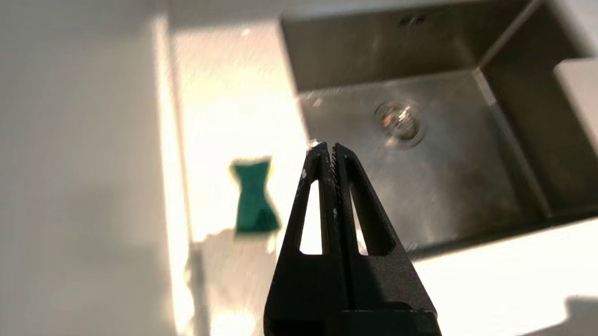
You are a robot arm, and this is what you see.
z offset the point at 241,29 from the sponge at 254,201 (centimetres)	11.1
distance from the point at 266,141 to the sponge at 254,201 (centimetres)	8.3
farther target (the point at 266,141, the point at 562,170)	point at 562,170
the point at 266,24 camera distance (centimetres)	49.4
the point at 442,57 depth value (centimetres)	68.3
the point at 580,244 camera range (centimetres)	38.9
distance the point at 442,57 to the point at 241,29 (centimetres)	44.5
